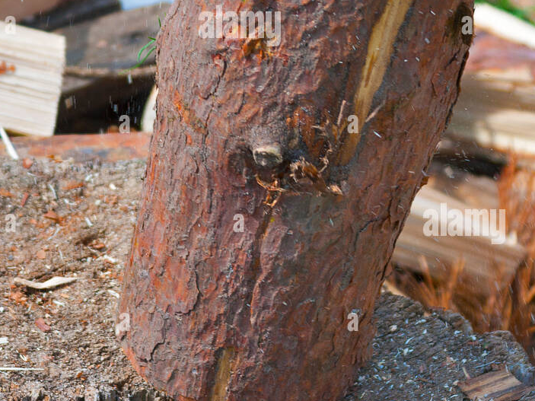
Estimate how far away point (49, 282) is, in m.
2.082
